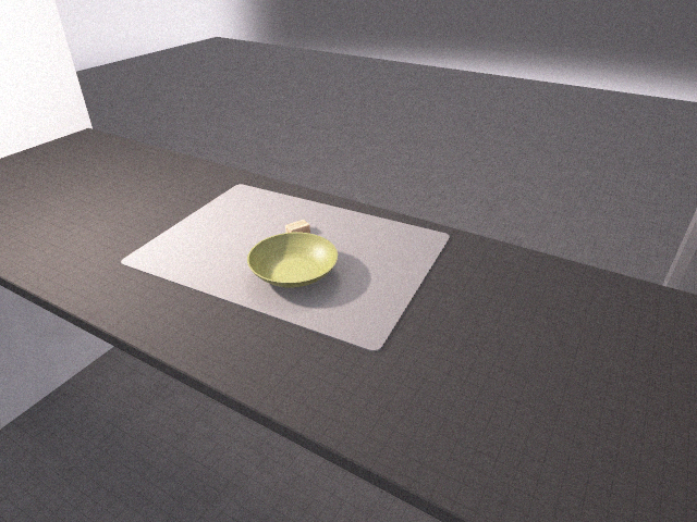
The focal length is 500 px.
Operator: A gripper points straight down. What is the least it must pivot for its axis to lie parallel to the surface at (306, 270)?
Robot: about 90 degrees
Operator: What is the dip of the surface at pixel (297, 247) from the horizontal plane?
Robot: about 41 degrees
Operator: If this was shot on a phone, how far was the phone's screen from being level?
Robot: about 55 degrees
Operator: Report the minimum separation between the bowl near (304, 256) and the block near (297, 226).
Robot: about 0.040 metres
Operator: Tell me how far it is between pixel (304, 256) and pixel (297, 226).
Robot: about 0.087 metres
